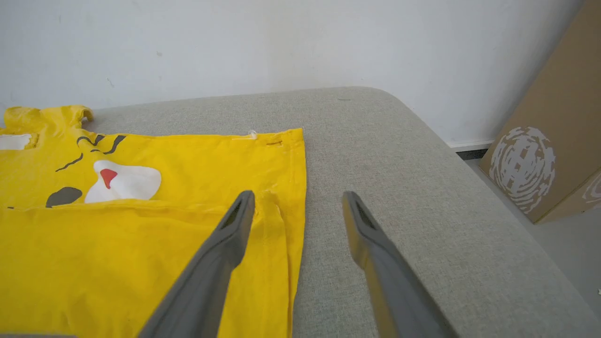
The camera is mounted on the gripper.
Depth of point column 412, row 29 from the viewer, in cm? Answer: 49.4cm
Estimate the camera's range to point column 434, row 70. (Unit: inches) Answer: 22.2in
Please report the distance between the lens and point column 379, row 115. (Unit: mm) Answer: 351mm
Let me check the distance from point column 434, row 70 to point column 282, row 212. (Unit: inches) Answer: 22.7in
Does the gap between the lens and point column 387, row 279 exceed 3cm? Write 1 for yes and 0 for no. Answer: 1
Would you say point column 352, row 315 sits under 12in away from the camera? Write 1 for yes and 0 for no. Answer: 1
